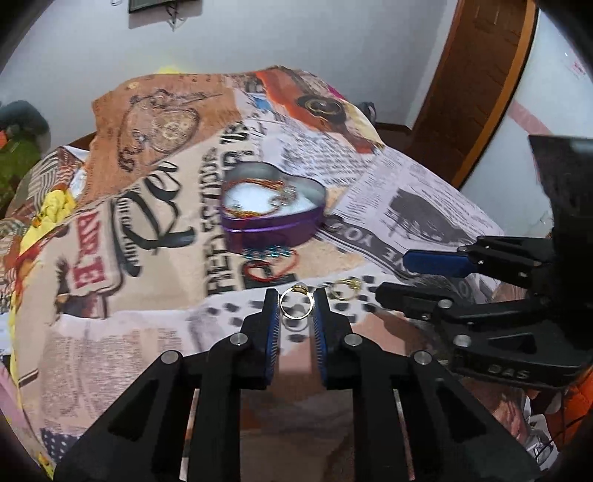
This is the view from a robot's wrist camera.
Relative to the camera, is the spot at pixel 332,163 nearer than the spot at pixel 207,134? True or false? true
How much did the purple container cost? I can't tell the price of the purple container from the photo.
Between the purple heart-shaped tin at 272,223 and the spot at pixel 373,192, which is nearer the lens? the purple heart-shaped tin at 272,223
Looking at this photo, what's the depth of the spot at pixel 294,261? 18.3 centimetres
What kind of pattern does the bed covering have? It has a newspaper-style print with lettering and pictures.
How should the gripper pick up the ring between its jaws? It should close gently on the band and lift slowly so the thin ring doesn't bend or slip.
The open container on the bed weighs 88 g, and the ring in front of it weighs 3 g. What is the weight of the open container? The open container weighs 88 g.
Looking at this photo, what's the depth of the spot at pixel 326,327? 8.7 centimetres
